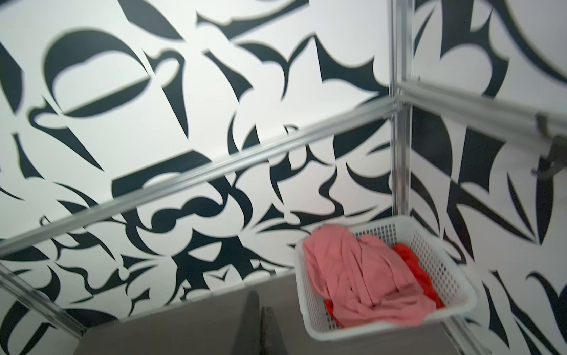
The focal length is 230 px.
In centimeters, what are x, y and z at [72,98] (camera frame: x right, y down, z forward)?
(-43.2, -15.2, 44.1)

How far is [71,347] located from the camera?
29.65 inches

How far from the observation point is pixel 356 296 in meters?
0.540

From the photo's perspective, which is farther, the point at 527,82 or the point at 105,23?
the point at 105,23

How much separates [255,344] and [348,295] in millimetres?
558

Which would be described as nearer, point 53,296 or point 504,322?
point 504,322

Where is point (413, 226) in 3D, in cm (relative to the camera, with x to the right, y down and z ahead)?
(34.6, 12.4, 63.1)

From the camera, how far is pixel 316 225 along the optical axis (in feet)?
2.257

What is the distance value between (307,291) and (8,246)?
0.822m

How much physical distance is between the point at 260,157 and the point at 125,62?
0.317 metres

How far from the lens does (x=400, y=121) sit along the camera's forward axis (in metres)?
0.532

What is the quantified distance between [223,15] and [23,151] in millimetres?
532

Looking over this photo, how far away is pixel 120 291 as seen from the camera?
2.367ft

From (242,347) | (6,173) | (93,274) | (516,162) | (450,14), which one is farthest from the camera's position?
(93,274)

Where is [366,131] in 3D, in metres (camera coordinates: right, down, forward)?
(0.194, -0.101, 0.558)

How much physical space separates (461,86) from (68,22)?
2.180 ft

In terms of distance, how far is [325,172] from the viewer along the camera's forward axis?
603 mm

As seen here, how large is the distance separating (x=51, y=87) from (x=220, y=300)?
671mm

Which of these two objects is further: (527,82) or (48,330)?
(48,330)

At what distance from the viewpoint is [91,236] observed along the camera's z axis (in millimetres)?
615

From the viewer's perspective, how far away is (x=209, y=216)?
0.629 metres

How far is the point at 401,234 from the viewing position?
0.665 meters

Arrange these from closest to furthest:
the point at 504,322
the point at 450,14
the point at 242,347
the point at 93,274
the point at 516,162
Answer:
1. the point at 242,347
2. the point at 516,162
3. the point at 450,14
4. the point at 504,322
5. the point at 93,274
